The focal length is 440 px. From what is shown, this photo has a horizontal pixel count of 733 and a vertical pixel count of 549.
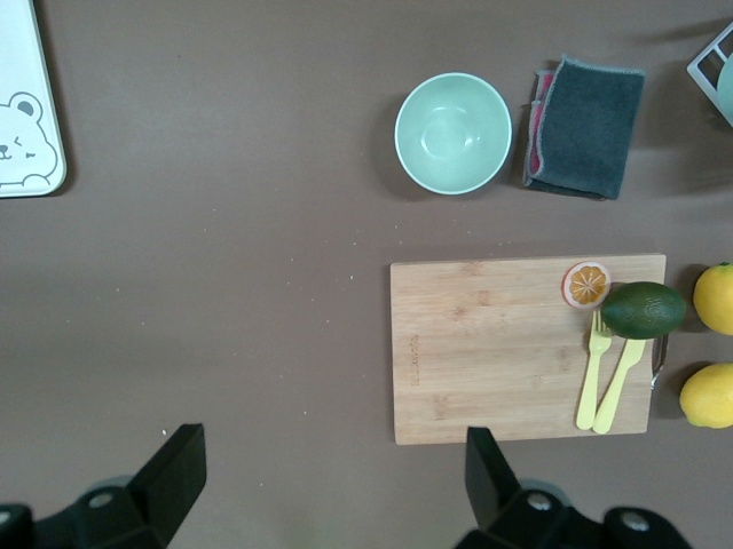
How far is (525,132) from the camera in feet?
1.65

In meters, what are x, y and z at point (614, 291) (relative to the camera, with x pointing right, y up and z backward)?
(0.284, -0.017, -0.510)

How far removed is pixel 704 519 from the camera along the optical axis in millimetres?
618

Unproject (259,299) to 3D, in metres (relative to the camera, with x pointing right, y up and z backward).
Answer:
(-0.135, -0.028, -0.544)

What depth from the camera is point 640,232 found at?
1.738ft

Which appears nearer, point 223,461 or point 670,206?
point 670,206

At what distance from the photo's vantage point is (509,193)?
519mm

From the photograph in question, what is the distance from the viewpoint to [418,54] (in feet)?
1.59

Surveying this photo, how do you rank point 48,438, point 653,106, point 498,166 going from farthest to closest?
point 48,438 → point 653,106 → point 498,166

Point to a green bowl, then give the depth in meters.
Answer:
[455,132], 0.489 meters

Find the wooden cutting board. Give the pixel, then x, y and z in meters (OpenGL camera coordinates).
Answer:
(494, 356), at (0.154, -0.099, -0.547)

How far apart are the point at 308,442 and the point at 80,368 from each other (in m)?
0.31

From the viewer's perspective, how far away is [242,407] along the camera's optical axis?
57.6cm

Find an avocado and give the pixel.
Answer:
[643, 309]

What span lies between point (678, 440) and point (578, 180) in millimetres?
391

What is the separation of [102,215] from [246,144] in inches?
7.59

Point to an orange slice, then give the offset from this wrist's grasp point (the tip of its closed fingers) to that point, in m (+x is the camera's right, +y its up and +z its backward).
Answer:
(589,285), offset (0.272, 0.049, -0.361)

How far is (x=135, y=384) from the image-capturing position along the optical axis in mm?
567

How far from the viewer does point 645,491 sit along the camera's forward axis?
60.7cm

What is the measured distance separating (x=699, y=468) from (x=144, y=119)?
837 millimetres

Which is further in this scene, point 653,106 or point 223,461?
point 223,461
